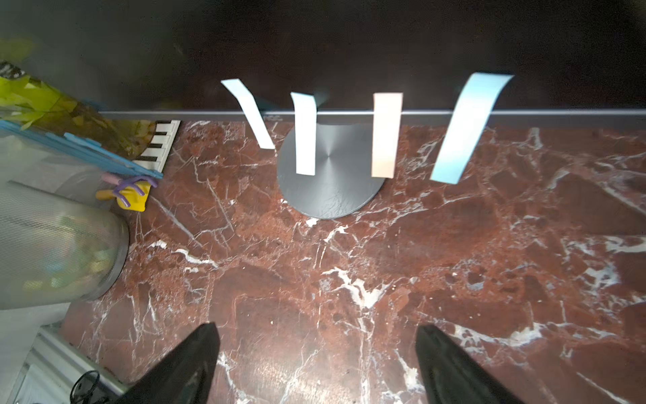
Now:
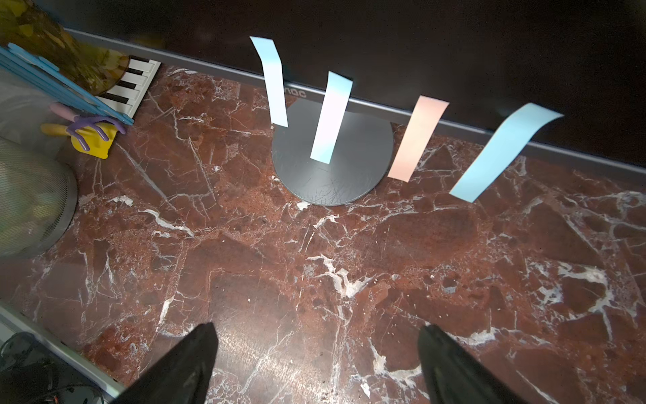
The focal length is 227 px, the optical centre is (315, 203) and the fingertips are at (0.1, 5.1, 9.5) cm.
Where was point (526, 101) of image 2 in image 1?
[472, 72]
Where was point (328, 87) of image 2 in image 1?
[295, 106]
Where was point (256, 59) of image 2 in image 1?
[234, 98]
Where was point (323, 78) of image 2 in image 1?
[290, 99]
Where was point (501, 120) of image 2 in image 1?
[457, 97]
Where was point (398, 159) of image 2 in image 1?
[376, 158]
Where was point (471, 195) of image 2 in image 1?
[452, 178]
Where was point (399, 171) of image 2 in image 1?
[381, 169]
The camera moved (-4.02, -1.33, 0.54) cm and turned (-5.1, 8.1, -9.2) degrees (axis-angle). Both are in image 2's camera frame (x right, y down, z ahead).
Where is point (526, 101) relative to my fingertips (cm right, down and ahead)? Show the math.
Match in image 1: (472, 72)
Lens distortion: small
With the camera's turn undone = (472, 72) rotated by (5.1, -8.1, 9.2) degrees = (454, 81)
Parallax in x = 454 − 526 = -72 px
Pixels from centre = 454 − 315 = 139 px
Depth = (focal length × move right − pixels from centre × move ahead) / parallax = (227 × (-4.02) − 139 × 0.54) / (-72) = (-912.54 − 75.06) / (-72) = -987.6 / (-72) = 13.7 cm
Right of the camera ≈ 12.8 cm
Down from the camera ≈ -5.8 cm
Offset = (right, down, depth) − fingertips = (12.8, -5.8, 13.7) − (0.1, 5.1, 9.5) = (12.7, -10.9, 4.2) cm
If I closed now, would that point be between the fingertips? no
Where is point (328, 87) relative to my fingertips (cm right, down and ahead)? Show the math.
Match in image 1: (295, 106)
Lens distortion: small
With the camera's turn undone = (295, 106) rotated by (5.1, -8.1, 9.2) degrees = (279, 74)
Parallax in x = 279 − 328 = -49 px
Pixels from centre = 279 − 315 = -36 px
Depth = (focal length × move right − pixels from centre × move ahead) / parallax = (227 × (-4.02) − (-36) × 0.54) / (-49) = (-912.54 − (-19.44)) / (-49) = -893.1 / (-49) = 18.2 cm
Right of the camera ≈ 1.0 cm
Down from the camera ≈ -8.7 cm
Offset = (right, down, depth) − fingertips = (1.0, -8.7, 18.2) − (0.1, 5.1, 9.5) = (0.9, -13.8, 8.7) cm
If I closed now, would that point be between the fingertips? no
